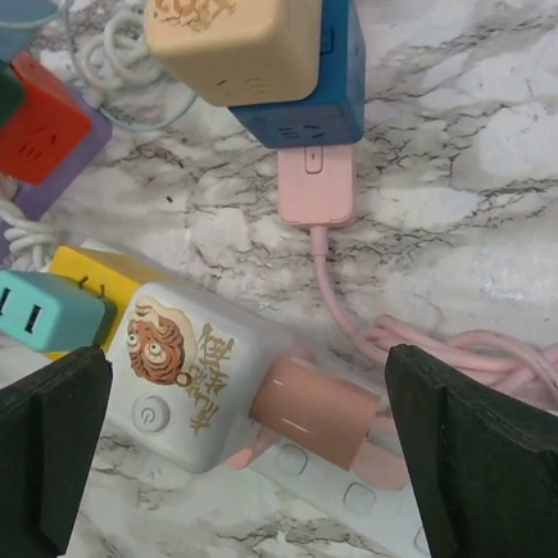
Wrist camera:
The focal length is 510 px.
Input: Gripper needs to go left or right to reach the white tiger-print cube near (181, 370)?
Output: left
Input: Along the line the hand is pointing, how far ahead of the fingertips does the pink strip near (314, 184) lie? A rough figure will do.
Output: ~15 centimetres
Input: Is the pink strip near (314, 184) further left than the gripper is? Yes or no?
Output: no
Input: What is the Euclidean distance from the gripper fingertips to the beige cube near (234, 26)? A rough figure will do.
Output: ~12 centimetres
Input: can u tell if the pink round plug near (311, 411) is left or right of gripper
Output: right
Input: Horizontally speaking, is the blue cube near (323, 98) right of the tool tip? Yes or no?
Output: yes
